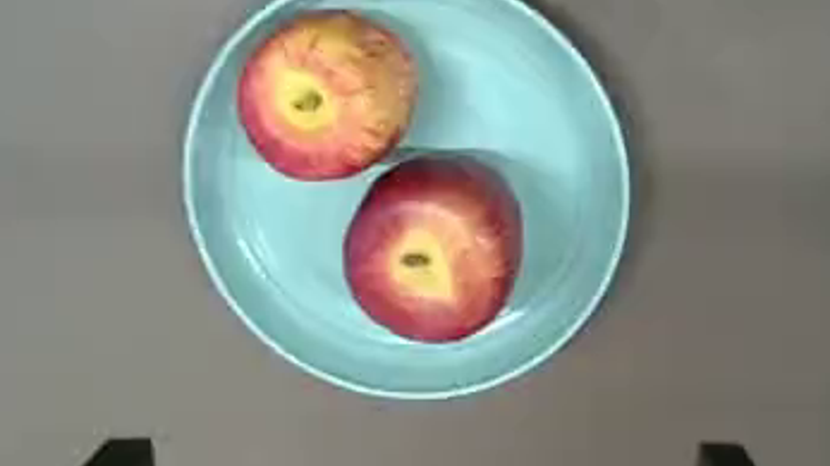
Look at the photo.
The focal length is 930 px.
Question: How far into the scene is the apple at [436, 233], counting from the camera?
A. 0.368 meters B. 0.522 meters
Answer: A

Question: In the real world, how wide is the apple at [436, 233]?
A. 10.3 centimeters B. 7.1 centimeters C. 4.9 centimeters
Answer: B

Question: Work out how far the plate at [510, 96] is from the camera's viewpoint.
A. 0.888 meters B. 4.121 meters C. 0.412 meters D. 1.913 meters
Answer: C

